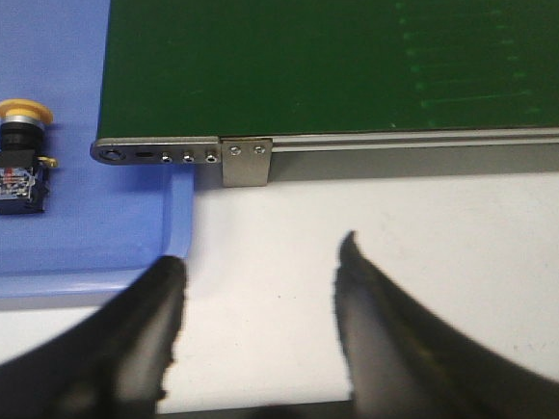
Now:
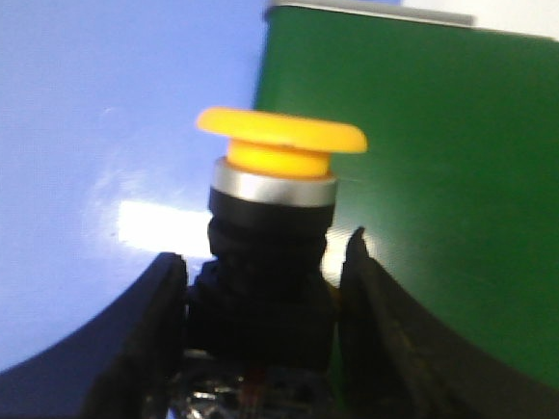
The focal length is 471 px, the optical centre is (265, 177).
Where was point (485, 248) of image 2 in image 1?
[230, 54]
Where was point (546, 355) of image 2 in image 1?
[267, 94]
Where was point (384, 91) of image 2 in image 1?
out of view
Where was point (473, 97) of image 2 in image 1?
out of view
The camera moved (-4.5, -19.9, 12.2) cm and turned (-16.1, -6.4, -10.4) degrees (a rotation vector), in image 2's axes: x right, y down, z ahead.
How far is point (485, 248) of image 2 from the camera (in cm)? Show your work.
Same point in image 1: (230, 54)
Lens distortion: small
Without the rotation = (230, 54) rotated by (16.1, 6.4, 10.4) degrees = (320, -103)
Disparity in y = -103 - 248 = -351 px
Pixels from centre = -103 - 177 = -280 px
Depth = (focal length × move down - pixels from centre × move ahead) / disparity = (471 × (-19.9) - (-280) × 12.2) / (-351) = (-9372.9 - (-3416)) / (-351) = -5956.9 / (-351) = 17.0 cm
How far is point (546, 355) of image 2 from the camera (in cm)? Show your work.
Same point in image 1: (267, 94)
Lens distortion: small
Without the rotation = (267, 94) rotated by (16.1, 6.4, 10.4) degrees = (352, -47)
Disparity in y = -47 - 355 = -402 px
Pixels from centre = -47 - 177 = -224 px
Depth = (focal length × move down - pixels from centre × move ahead) / disparity = (471 × (-19.9) - (-224) × 12.2) / (-402) = (-9372.9 - (-2732.8)) / (-402) = -6640.1 / (-402) = 16.5 cm
